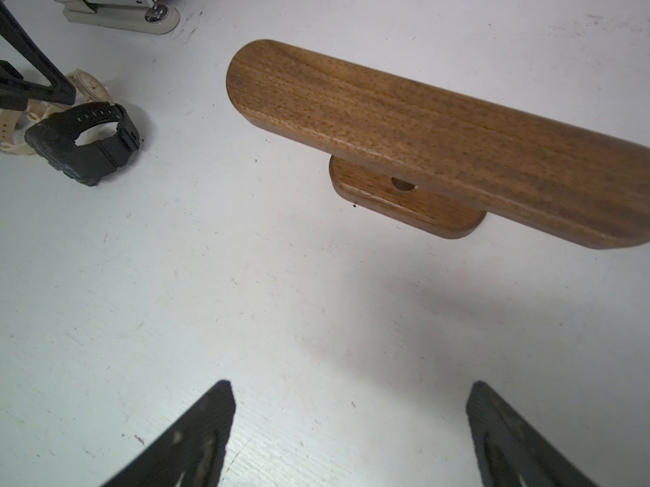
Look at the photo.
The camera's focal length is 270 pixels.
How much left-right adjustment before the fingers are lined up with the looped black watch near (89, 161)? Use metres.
left by 0.228 metres
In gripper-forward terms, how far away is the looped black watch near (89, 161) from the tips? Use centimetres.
18.1 centimetres
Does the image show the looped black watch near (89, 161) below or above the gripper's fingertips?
above
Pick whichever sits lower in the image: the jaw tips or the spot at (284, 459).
the spot at (284, 459)
